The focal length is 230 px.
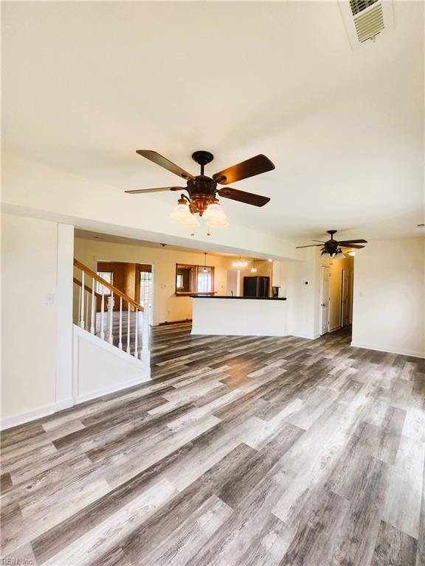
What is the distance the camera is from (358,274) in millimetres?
5676

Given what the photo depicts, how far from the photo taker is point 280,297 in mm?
6902

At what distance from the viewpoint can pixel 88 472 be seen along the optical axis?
1.80 m

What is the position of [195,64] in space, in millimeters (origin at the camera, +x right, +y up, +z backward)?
(-83, 1099, -1144)

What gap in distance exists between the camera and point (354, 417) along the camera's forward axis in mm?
2592

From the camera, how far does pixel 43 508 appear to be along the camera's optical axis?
1515 mm

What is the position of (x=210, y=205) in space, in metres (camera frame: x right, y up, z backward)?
(-0.01, 0.63, -1.85)

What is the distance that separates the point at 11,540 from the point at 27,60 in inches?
104

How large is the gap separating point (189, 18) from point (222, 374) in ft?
12.4

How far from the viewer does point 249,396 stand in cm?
299

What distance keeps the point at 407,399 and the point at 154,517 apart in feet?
11.0

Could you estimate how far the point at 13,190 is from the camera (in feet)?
6.70

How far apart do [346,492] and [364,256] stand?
5.27 meters

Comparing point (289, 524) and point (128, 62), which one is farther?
point (289, 524)

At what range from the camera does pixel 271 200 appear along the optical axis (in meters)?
2.97

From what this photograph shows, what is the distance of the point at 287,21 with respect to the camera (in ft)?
3.11

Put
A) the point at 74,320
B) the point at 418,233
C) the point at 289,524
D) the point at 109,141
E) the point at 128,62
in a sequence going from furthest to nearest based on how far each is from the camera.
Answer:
the point at 74,320 > the point at 418,233 > the point at 109,141 > the point at 289,524 > the point at 128,62

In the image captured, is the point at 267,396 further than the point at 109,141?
Yes

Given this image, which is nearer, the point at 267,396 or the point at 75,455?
the point at 75,455

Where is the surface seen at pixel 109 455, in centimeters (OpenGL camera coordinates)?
(-90, -150, -198)

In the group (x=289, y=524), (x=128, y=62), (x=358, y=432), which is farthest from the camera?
(x=358, y=432)

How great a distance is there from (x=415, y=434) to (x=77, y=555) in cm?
303

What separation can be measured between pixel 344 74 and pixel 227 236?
2891mm
